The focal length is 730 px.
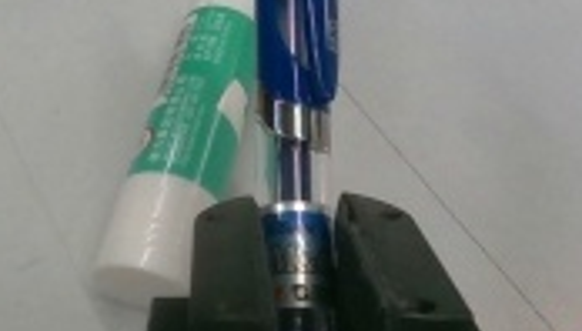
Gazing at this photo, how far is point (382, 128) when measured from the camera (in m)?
0.21

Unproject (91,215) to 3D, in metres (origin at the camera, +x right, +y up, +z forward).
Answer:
(-0.055, -0.014, 0.197)

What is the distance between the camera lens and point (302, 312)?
90 mm

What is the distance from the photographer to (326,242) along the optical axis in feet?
0.30

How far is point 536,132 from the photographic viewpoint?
20.7 cm

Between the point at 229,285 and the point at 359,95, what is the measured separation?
0.475ft

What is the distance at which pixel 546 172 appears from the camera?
7.86 inches

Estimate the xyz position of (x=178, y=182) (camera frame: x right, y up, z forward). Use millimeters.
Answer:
(-27, -4, 172)

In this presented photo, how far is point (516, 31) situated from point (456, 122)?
0.04 meters

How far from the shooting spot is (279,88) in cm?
9.5

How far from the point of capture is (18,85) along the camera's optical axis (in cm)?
22.4

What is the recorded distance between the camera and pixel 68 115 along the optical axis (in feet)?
0.71

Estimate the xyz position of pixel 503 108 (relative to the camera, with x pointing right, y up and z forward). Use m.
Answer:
(0.059, 0.016, 0.212)

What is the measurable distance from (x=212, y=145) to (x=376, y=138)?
0.166 ft

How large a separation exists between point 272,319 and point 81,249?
0.13 metres

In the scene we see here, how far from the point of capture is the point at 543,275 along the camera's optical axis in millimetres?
183

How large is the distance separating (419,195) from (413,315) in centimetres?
12.7
